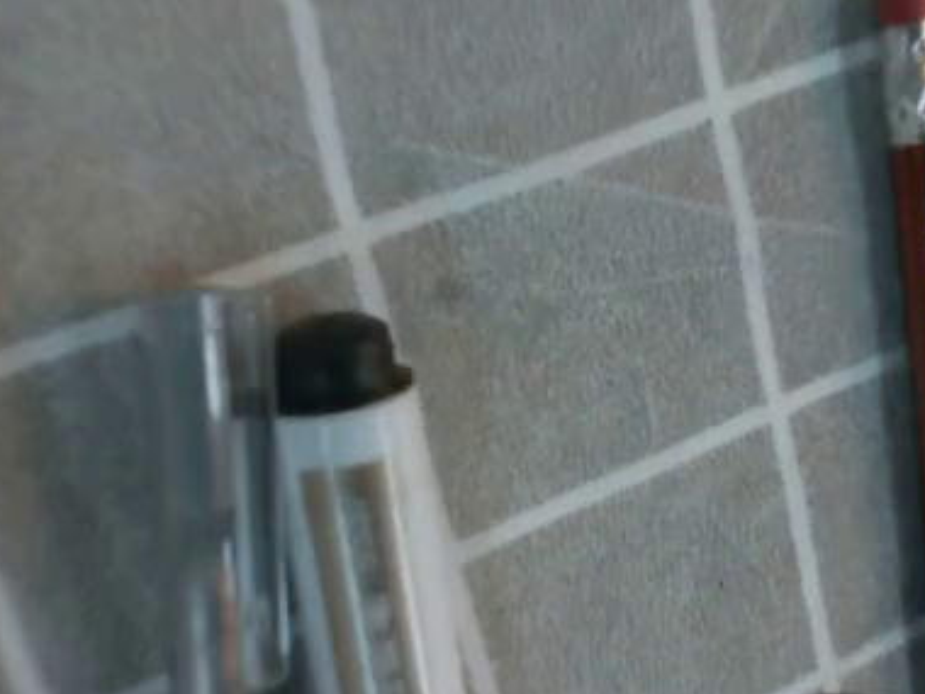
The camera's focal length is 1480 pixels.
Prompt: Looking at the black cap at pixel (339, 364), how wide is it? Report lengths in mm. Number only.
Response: 13

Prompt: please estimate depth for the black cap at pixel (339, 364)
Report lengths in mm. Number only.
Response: 159

